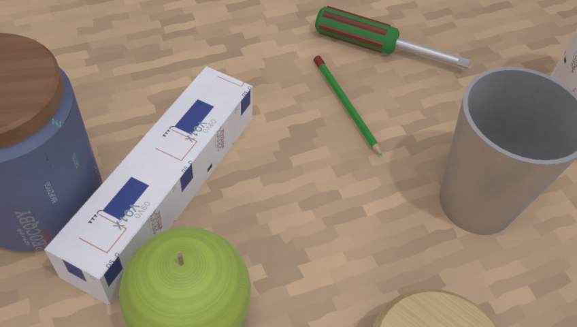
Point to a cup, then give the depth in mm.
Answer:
[519,128], 428 mm

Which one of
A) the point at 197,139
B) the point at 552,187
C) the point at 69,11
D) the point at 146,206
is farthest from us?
the point at 69,11

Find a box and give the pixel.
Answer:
[152,184]

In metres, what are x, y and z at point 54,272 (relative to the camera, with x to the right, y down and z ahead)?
(-0.156, 0.073, 0.403)

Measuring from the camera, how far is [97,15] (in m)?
0.558

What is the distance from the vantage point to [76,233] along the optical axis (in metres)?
0.376

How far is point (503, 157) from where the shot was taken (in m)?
0.357

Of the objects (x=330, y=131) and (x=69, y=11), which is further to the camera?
(x=69, y=11)

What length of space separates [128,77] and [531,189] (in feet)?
1.083

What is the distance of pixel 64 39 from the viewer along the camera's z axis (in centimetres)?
53.7

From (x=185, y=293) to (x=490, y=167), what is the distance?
0.197m

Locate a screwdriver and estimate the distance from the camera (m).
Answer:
(374, 35), 0.534 m

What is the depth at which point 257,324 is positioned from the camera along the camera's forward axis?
390mm

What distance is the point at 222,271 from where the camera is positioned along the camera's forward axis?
1.112 feet

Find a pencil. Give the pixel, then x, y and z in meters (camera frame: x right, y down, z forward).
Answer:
(348, 104), at (0.049, -0.049, 0.501)

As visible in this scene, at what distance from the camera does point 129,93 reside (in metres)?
0.503

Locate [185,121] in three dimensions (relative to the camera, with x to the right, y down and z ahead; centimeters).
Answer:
(-7.4, -3.0, 43.6)

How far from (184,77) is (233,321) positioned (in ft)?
0.807

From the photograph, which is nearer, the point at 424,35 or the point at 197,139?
the point at 197,139

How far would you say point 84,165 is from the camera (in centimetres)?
39.0

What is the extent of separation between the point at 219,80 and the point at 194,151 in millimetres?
70
